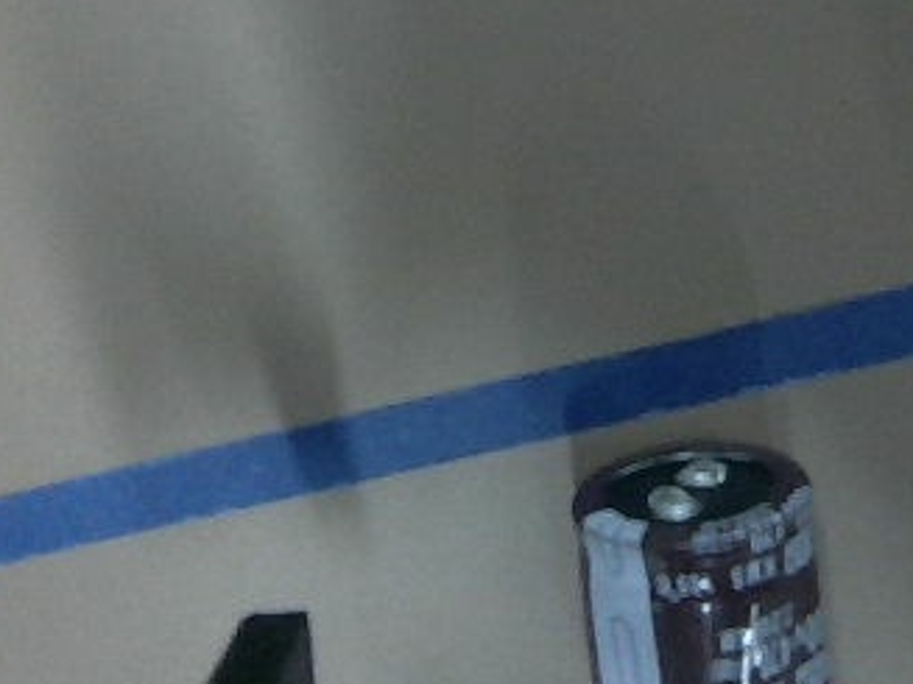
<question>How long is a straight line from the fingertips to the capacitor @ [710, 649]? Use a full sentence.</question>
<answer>The separation between the fingertips and the capacitor @ [710, 649] measures 0.9 cm.</answer>
